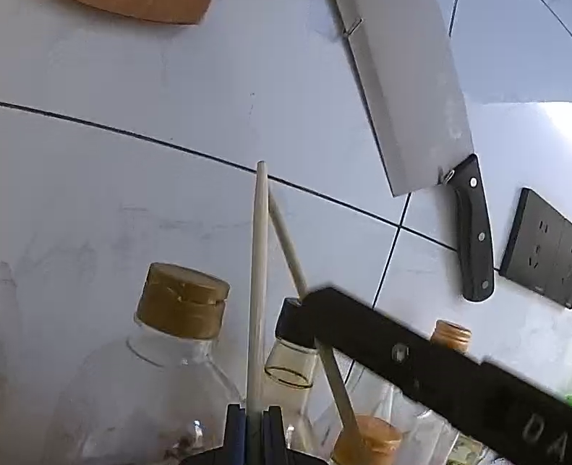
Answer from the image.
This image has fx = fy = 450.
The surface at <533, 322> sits 17 in from the camera.
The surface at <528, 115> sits 15 in from the camera.
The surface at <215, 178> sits 10 in from the camera.
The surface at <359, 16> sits 11 in from the camera.
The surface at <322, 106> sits 11 in from the camera.
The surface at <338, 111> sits 11 in from the camera.
